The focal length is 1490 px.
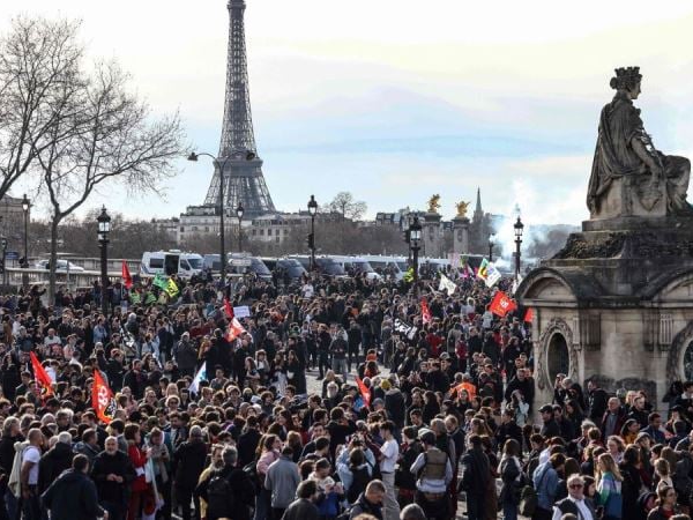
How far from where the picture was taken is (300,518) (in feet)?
40.7

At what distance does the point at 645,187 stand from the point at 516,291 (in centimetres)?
293

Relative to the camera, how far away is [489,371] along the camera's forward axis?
78.7ft

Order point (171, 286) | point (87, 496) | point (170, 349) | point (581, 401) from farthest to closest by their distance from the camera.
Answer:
1. point (171, 286)
2. point (170, 349)
3. point (581, 401)
4. point (87, 496)

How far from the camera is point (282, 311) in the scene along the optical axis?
39.0m

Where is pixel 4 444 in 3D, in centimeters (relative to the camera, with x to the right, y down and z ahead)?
(-388, 209, 1694)

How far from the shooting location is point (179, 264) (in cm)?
6698

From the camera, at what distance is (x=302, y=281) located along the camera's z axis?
53606 mm

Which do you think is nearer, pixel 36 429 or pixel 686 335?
pixel 36 429

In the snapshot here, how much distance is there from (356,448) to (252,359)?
1223 cm

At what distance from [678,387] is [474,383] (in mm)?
4120

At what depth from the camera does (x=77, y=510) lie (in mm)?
14360

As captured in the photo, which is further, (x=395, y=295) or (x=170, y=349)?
(x=395, y=295)

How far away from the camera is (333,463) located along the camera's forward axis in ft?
57.3

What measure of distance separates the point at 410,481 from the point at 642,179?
10328 mm

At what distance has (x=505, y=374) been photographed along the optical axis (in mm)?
30269

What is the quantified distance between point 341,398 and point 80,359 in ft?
32.4

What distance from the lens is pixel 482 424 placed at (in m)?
17.1

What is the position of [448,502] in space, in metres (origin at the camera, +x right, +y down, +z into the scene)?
(1.10, 2.60, 15.94)

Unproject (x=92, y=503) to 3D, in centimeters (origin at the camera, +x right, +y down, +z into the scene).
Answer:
(-244, 234, 1436)

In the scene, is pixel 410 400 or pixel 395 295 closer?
pixel 410 400

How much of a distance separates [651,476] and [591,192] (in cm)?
1047

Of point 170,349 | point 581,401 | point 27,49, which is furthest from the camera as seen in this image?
point 27,49
